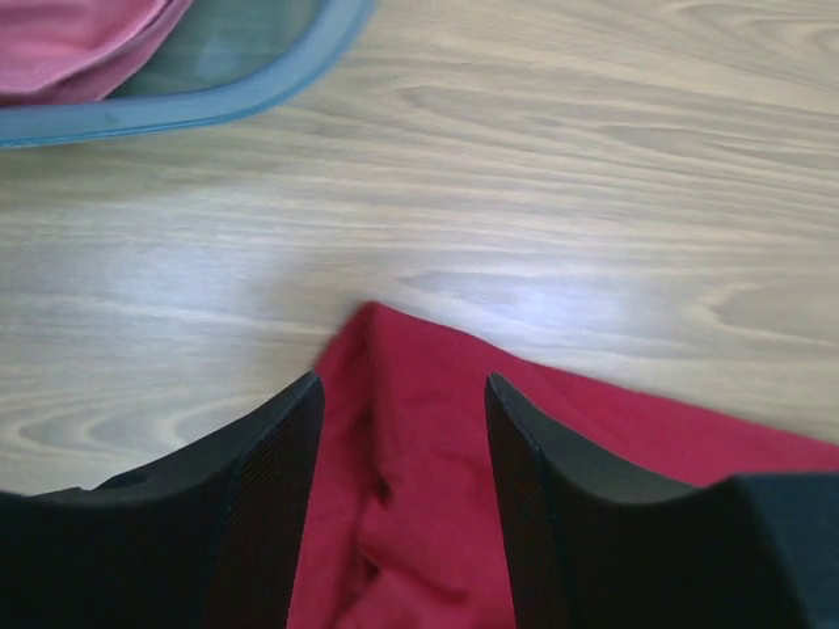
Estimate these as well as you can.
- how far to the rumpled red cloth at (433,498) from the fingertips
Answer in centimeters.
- 12.9 cm
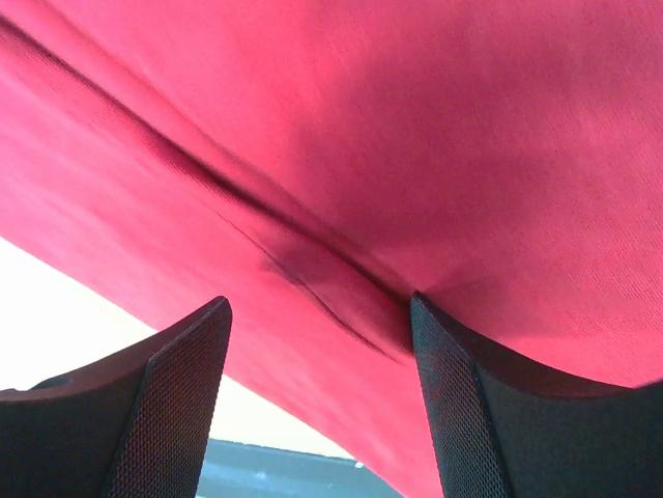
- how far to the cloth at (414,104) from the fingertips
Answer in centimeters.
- 7.7 cm
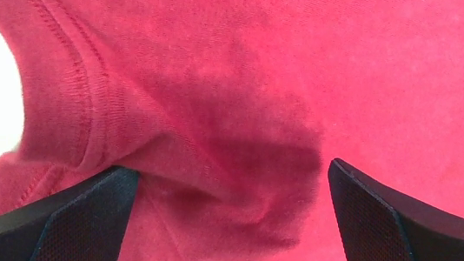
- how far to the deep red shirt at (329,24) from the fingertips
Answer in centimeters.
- 7.5 cm
